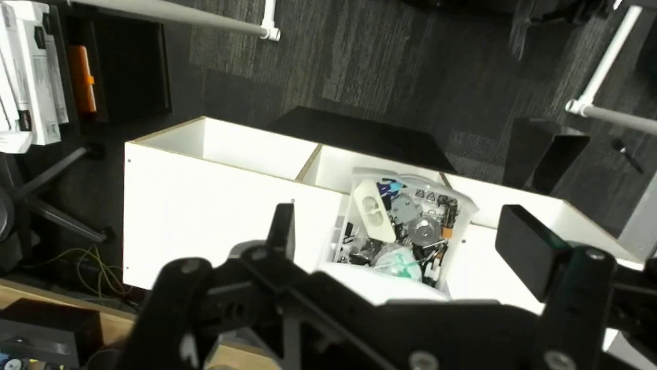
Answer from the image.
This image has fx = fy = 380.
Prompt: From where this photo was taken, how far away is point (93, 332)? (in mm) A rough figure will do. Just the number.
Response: 874

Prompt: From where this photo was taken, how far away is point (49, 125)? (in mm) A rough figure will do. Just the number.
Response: 915

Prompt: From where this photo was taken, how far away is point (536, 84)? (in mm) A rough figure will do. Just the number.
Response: 1268

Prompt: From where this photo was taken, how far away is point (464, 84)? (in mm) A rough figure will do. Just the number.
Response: 1291

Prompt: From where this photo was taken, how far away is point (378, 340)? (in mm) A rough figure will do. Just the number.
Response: 72

